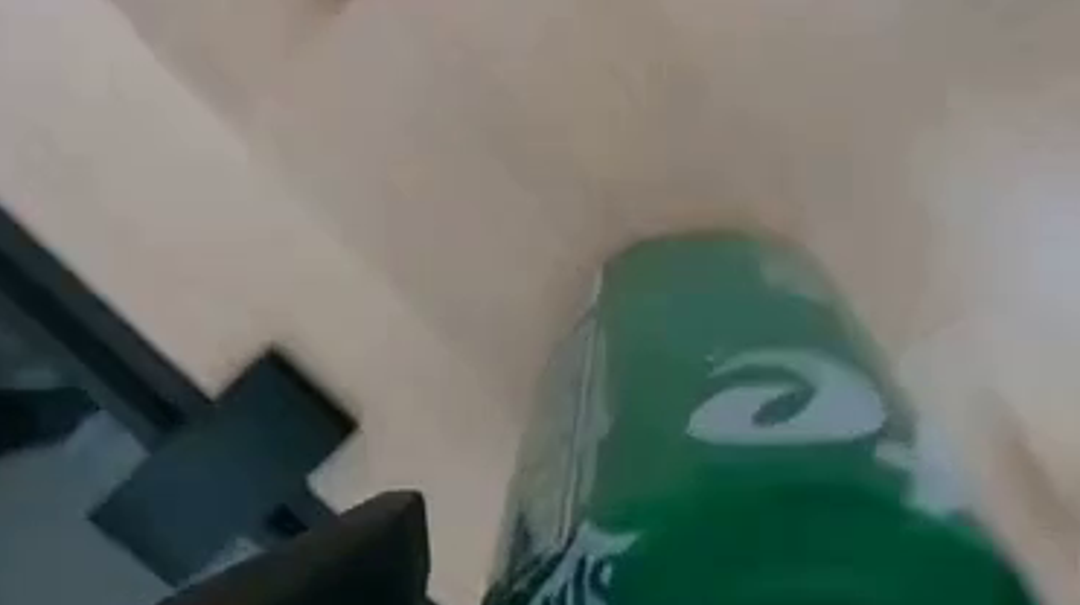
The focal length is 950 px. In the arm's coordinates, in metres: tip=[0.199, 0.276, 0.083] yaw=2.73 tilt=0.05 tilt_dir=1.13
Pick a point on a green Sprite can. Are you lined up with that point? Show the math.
Green Sprite can: pixel (755, 557)
Going straight down, the gripper lands at: (757, 520)
Error right in the picture: about -0.002 m
Error up in the picture: about 0.012 m (measured in the arm's xy plane; from this camera angle, the point appears below the landing spot)
Picture right, in the arm's axes = (cos(yaw), sin(yaw)) = (cos(2.73), sin(2.73)) = (-0.916, 0.400)
Picture up, in the arm's axes = (-sin(yaw), cos(yaw)) = (-0.400, -0.916)
Move = error right * picture right + error up * picture up = -0.002 * (-0.916, 0.400) + 0.012 * (-0.400, -0.916) = (-0.003, -0.012) m
New position = tip + move = (0.199, 0.276) + (-0.003, -0.012) = (0.196, 0.264) m
Length of the move = sqrt((-0.003)^2 + (-0.012)^2) = 0.012 m
Lined up (within 0.02 m)? 0.012 < 0.02, so yes
